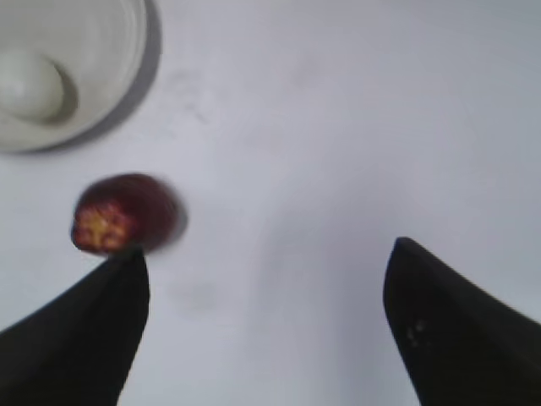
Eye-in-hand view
To push the egg near column 32, row 86 toward the gripper, which side of it should your hand go on, left or right, as seen from the camera? Answer: left
If the egg near column 32, row 86 is towed to the left on screen, is it being pulled toward the apple? Answer: no
From the camera's view, which side of the gripper, right or left, is opposite the side the apple is on? Answer: right
If this photo were flipped vertically, which side would the plate near column 127, row 76 be on, left or right? Answer: left
